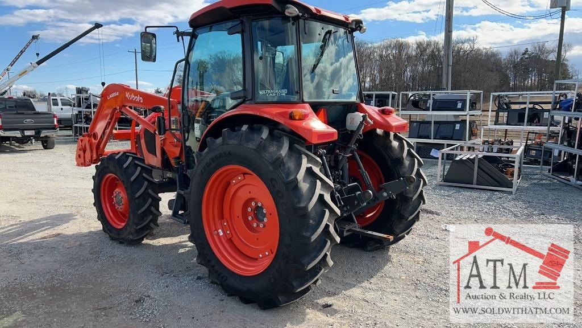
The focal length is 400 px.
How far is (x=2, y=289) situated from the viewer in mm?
3701

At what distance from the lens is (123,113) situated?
5559 mm

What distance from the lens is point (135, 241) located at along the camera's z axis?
15.7 ft

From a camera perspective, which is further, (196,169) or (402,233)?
(402,233)

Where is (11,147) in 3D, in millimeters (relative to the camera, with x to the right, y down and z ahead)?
(-10800, -626, 15289)

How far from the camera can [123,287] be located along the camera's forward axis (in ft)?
12.2

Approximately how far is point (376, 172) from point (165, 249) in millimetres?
2631

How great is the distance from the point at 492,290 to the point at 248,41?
3.13 m

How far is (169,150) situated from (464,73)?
133ft

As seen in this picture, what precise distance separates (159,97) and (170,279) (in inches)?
89.4

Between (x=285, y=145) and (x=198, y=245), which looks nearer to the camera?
(x=285, y=145)

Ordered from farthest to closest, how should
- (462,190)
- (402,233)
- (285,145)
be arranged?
1. (462,190)
2. (402,233)
3. (285,145)

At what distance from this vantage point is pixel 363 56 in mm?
40344

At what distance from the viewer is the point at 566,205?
266 inches

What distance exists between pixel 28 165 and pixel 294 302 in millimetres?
10969

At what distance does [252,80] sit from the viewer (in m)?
3.53

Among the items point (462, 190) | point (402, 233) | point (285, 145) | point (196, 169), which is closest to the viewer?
point (285, 145)

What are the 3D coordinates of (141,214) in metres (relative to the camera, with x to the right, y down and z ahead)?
(-1.75, 0.60, 4.64)

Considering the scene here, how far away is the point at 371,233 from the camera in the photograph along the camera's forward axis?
13.6ft

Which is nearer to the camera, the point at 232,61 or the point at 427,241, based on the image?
the point at 232,61

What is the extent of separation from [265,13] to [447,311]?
115 inches

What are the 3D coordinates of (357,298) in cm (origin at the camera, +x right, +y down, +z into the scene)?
(59, 118, 348)

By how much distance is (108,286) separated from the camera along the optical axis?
3766 millimetres
